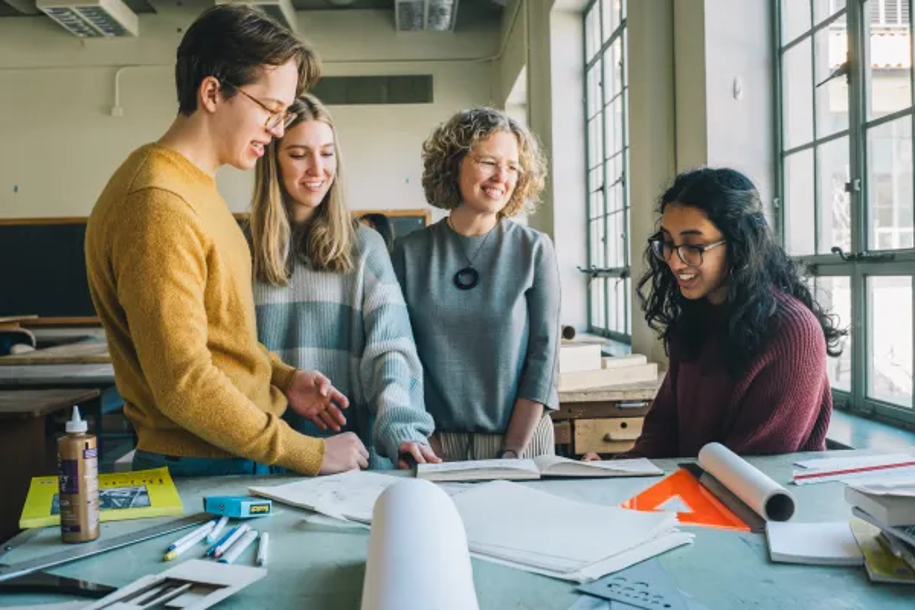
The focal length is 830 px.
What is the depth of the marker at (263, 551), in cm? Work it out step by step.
Edges: (264, 531), (260, 566)
Physical size parallel to the image plane ~ 4.6 cm
Apparent size = sqrt((264 - 260)**2 + (566 - 531)**2) = 35 px
Distance from the camera = focal length * physical size / apparent size = 830 * 4.6 / 35 = 109.1 cm
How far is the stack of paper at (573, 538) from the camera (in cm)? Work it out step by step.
Edges: (454, 495), (692, 542)
Physical size parallel to the image plane ~ 32.6 cm
Apparent size = sqrt((692 - 454)**2 + (542 - 495)**2) = 243 px
Distance from the camera = focal length * physical size / apparent size = 830 * 32.6 / 243 = 111.3 cm
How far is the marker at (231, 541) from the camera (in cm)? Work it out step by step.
Edges: (213, 556), (248, 523)
Physical size parallel to the image plane ~ 6.4 cm
Apparent size = sqrt((248 - 213)**2 + (556 - 523)**2) = 48 px
Distance from the camera = focal length * physical size / apparent size = 830 * 6.4 / 48 = 110.7 cm
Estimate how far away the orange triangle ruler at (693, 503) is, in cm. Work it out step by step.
Edges: (633, 496), (750, 529)
Physical size parallel to the image plane ~ 18.9 cm
Apparent size = sqrt((750 - 633)**2 + (529 - 496)**2) = 122 px
Distance from the camera = focal length * physical size / apparent size = 830 * 18.9 / 122 = 128.6 cm
